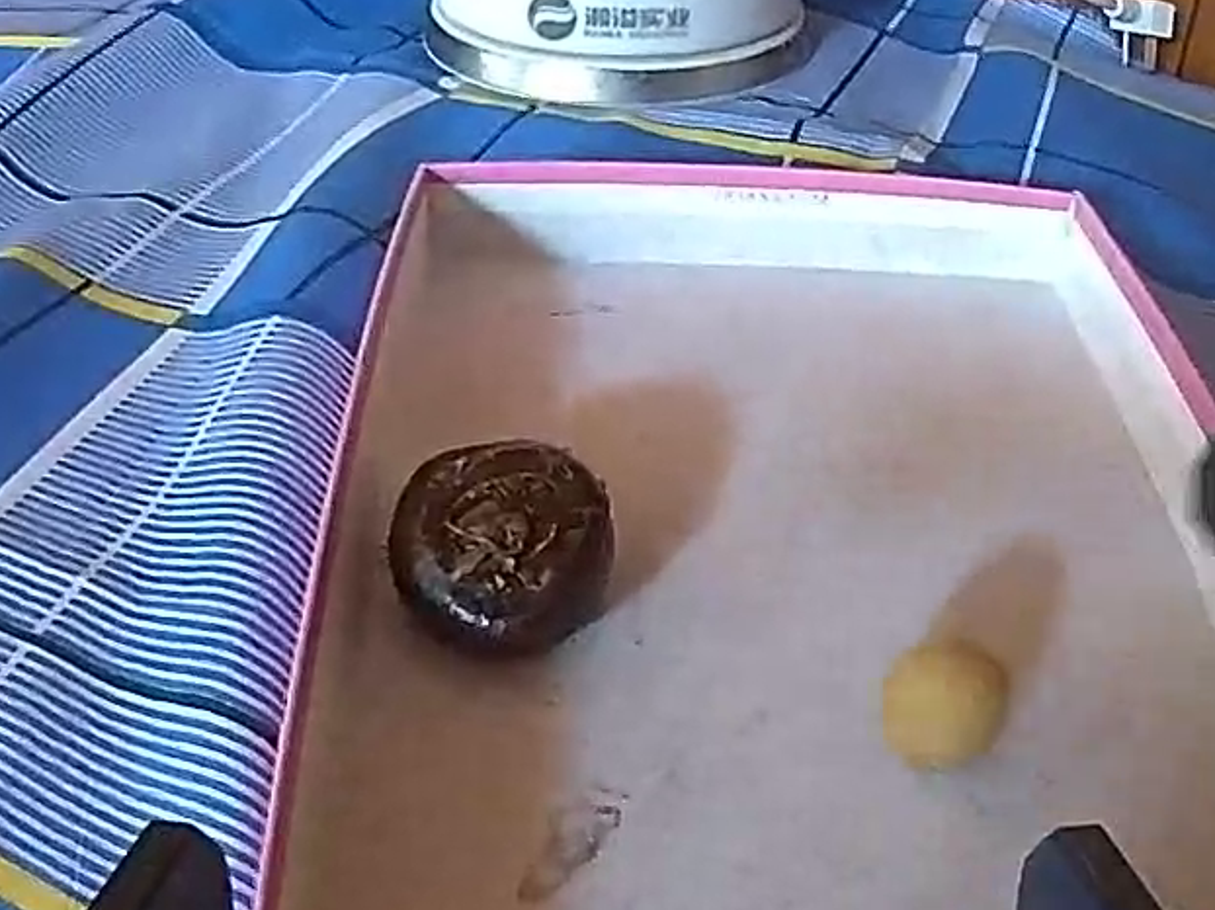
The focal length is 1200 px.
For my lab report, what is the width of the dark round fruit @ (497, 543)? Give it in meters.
around 0.043 meters

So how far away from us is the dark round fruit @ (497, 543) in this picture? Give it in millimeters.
around 219 millimeters

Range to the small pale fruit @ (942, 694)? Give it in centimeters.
around 20.9 centimeters

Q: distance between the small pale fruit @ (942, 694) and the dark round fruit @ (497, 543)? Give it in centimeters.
around 8.6 centimeters

